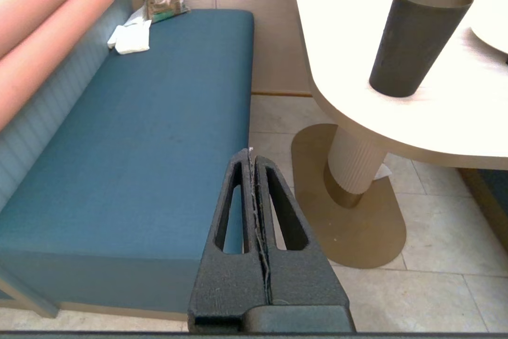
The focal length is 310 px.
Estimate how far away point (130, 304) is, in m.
0.796
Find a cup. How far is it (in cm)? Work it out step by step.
Position in the image: (414, 44)
Endpoints: (386, 21), (438, 55)
Size in pixels = √((438 - 386)² + (55 - 21)²) = 62 px
Actual size ≈ 7.4 cm
Distance = focal length · actual size / size in pixels = 310 · 7.4 / 62 = 37.0 cm
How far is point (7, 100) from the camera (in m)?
0.625
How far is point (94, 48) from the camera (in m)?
1.022
